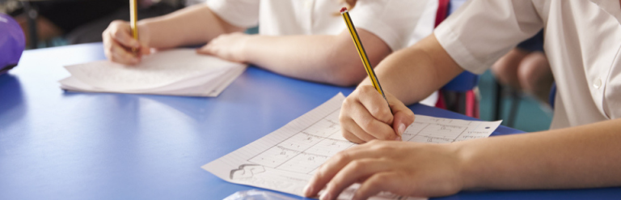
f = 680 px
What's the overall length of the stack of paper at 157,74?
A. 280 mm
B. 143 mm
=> A
